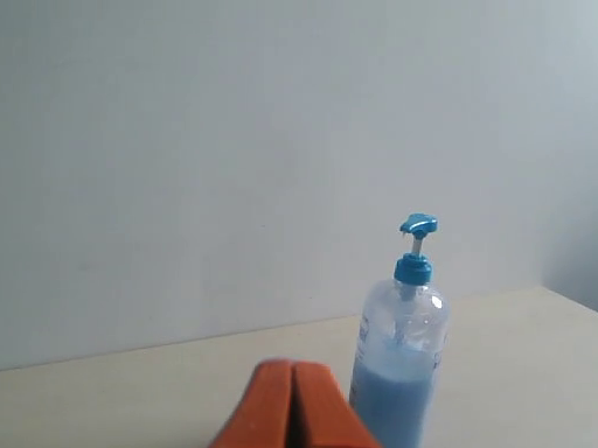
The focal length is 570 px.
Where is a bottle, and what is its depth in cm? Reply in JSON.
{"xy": [405, 312], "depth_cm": 55.4}
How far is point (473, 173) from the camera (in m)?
0.919
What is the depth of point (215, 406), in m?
0.663
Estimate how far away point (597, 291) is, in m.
1.221
